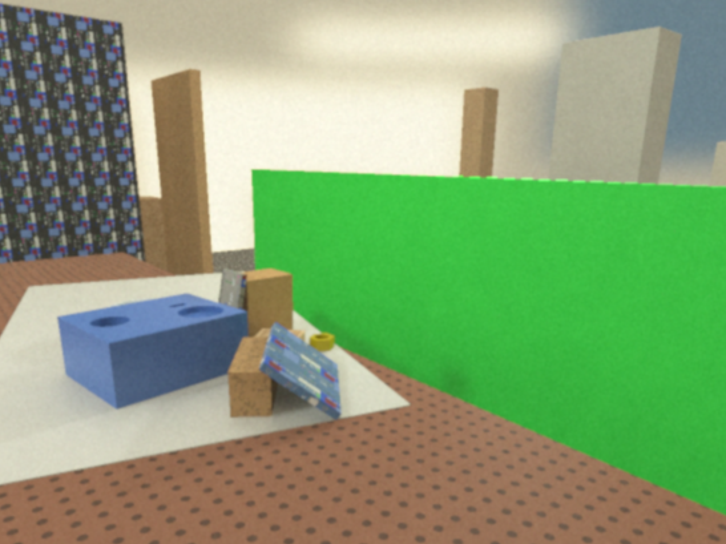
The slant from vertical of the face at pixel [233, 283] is 12 deg.
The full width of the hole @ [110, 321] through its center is 3.5 centimeters.
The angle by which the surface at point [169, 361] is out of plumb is 0 deg.
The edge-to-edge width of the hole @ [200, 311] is 4.5 centimeters.
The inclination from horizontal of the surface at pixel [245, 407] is 90 deg.
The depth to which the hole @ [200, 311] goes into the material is 0.7 centimeters.
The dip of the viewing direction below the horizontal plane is 11 deg.
